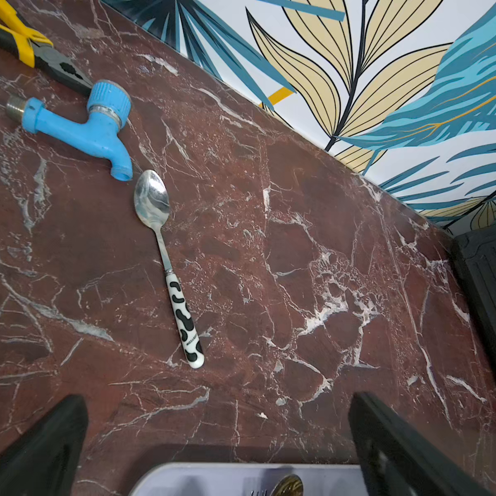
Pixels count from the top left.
**Question:** Lateral offset, tool tip to the spoon at column 151, row 197? Use mm. Answer in JSON. Use signs: + is left.
**Answer:** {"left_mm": 65}

**Question:** does the gripper need to shift left to line up with the blue tap
Answer in JSON.
**Answer:** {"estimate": true}

**Question:** Camera frame question: should the TCP go up or down to point at the blue tap? Answer in JSON.
**Answer:** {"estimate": "up"}

